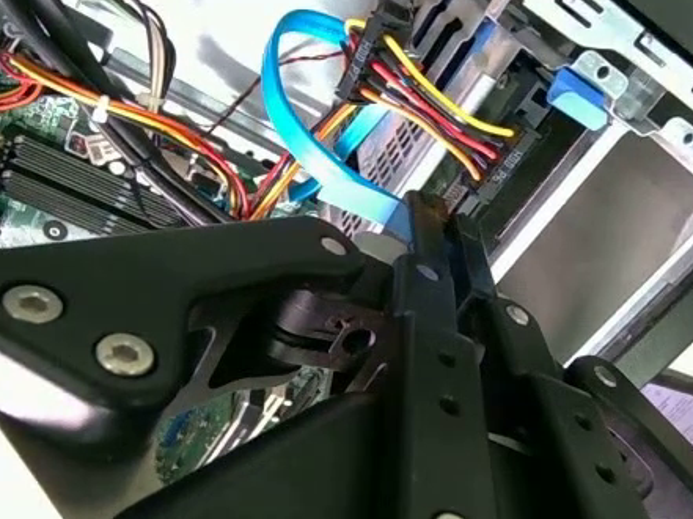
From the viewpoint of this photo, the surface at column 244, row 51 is 31 centimeters away.
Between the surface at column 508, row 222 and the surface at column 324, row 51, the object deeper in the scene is the surface at column 324, row 51.
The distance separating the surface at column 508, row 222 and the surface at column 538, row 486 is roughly 11 centimeters.
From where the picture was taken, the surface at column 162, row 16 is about 30 centimeters away.
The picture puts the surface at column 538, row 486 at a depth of 9 centimeters.
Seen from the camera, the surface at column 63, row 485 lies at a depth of 7 centimeters.
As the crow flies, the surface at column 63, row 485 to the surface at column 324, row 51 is 27 centimeters.
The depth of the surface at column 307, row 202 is 30 centimeters.
